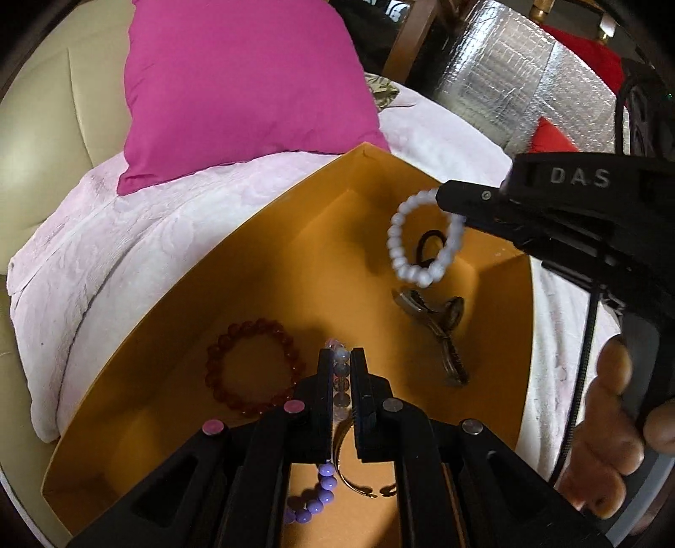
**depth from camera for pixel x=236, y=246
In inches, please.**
5.3 inches.

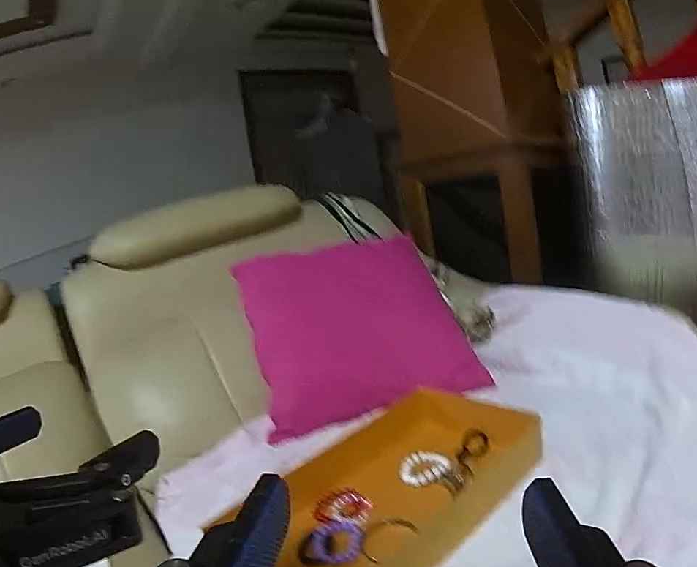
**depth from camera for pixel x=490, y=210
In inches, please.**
45.7 inches.

